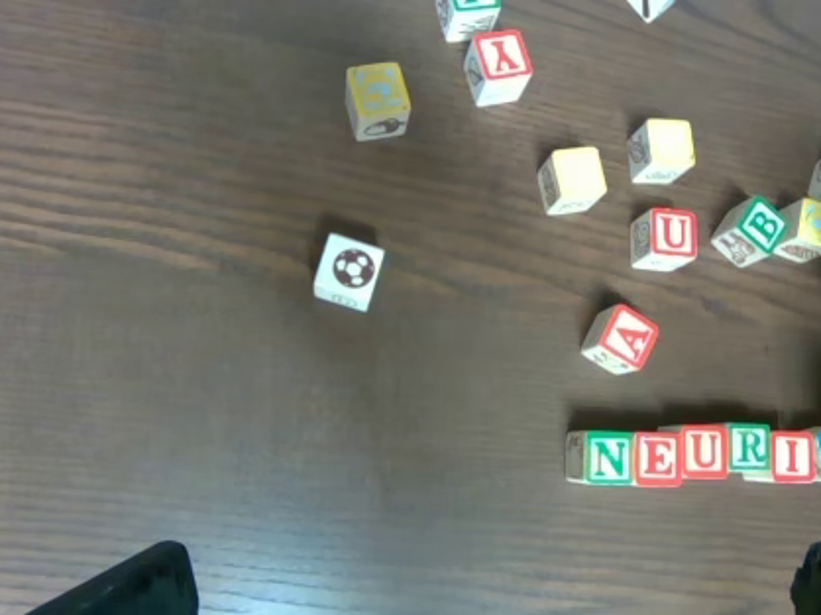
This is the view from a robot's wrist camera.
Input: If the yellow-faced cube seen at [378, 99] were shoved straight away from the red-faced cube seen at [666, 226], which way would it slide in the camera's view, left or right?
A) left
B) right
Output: A
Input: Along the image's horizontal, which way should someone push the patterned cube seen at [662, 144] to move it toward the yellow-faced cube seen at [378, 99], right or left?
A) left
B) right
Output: A
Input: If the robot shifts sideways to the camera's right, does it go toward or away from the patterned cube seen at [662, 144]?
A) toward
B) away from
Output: A
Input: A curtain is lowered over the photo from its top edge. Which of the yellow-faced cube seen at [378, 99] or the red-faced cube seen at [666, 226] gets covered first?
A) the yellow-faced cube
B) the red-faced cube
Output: A
